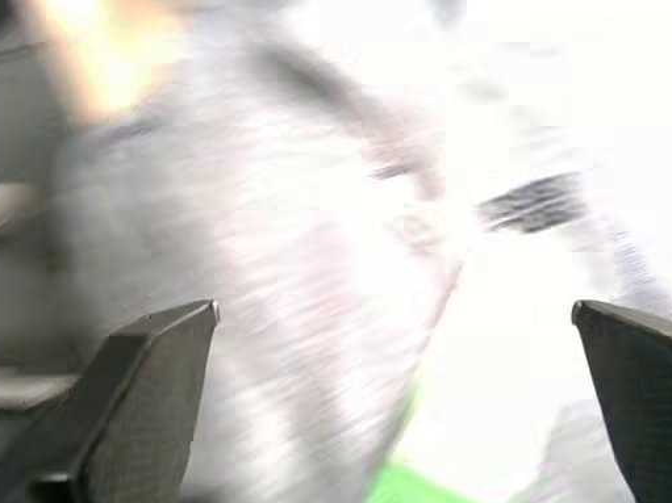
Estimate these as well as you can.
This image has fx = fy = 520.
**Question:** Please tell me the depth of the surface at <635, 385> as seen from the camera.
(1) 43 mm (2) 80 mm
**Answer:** (2)

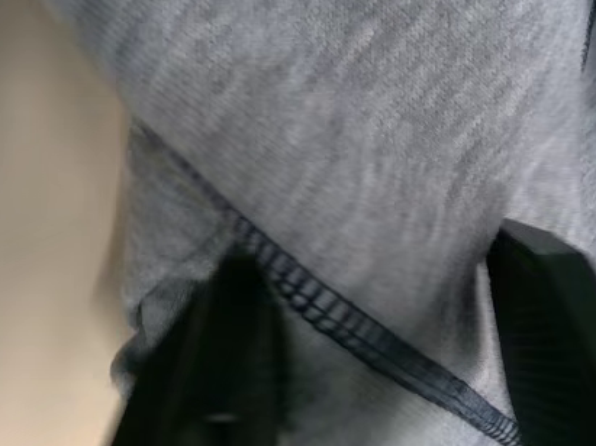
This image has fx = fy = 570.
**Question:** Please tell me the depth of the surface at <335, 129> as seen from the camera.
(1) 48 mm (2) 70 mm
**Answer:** (2)

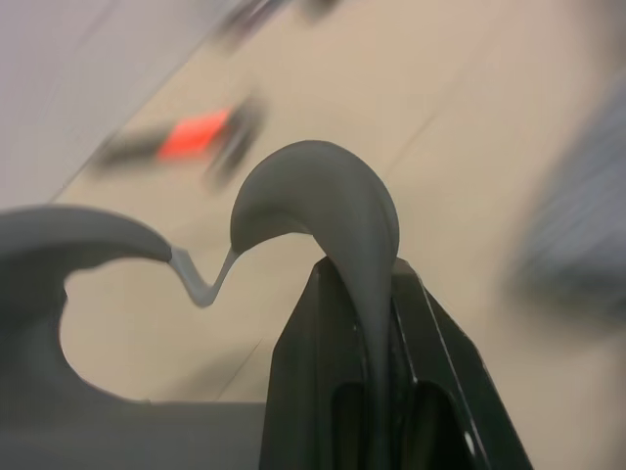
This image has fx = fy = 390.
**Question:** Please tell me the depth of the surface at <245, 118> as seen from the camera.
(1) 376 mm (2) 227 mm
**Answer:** (1)

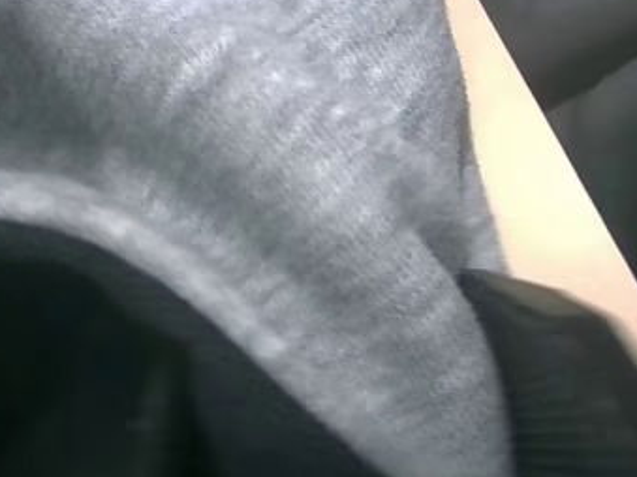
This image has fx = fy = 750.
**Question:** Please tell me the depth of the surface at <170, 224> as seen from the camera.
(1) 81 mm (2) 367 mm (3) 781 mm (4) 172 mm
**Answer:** (1)

